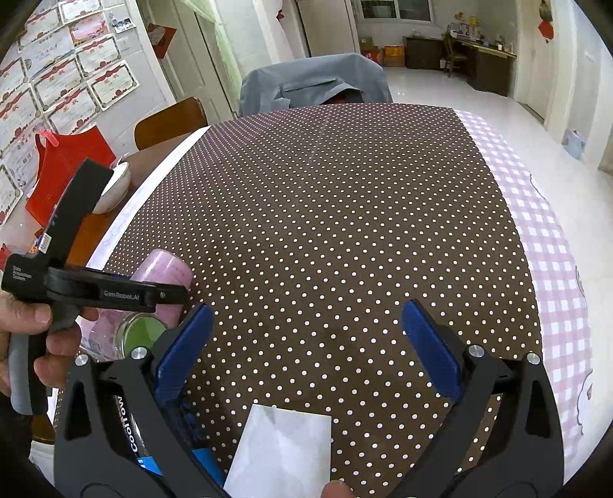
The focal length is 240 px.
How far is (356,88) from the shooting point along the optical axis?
57.6cm

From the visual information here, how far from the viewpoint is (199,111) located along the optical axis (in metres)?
0.672

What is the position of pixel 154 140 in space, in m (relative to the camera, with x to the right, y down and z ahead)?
(-0.616, -0.392, 0.753)

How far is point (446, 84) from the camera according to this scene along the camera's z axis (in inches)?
93.65

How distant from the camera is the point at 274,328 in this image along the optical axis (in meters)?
0.187

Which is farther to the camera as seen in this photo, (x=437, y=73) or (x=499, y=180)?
(x=437, y=73)

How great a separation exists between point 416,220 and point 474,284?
0.292 feet

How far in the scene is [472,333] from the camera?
5.69 inches

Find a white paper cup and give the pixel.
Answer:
[279, 451]

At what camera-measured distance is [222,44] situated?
1410mm

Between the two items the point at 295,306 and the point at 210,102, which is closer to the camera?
the point at 295,306

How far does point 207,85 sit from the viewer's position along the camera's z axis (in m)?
1.701

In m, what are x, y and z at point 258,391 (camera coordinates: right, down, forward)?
(-0.038, 0.121, 0.155)

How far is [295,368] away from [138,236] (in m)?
0.326

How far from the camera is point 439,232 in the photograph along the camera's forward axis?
21.0 cm

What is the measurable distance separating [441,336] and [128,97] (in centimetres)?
143.5

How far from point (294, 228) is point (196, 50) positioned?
7.267 ft

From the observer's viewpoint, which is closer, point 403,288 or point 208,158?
point 403,288
